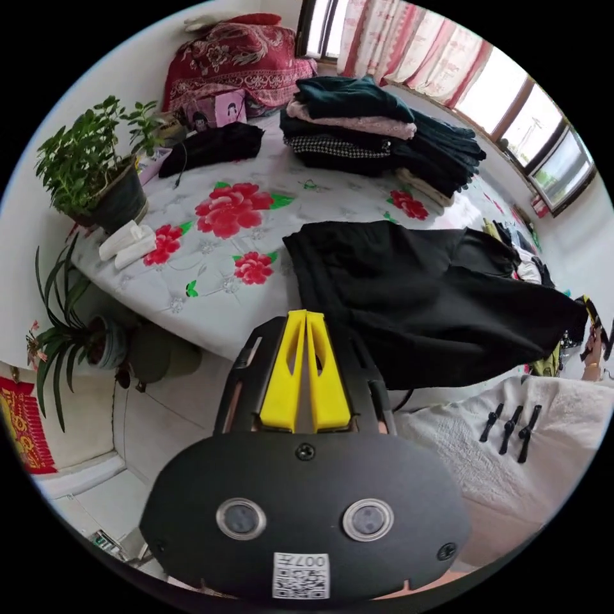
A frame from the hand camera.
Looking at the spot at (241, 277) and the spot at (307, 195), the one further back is the spot at (307, 195).
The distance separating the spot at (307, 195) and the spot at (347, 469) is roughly 20.7 inches.
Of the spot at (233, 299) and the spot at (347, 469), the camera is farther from the spot at (233, 299).
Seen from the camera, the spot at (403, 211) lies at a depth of 18.2 inches.
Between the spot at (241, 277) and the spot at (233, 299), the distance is 1.9 inches.
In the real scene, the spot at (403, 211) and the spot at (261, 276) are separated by 18.6 inches, point to point.
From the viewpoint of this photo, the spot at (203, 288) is 12.3 inches away.
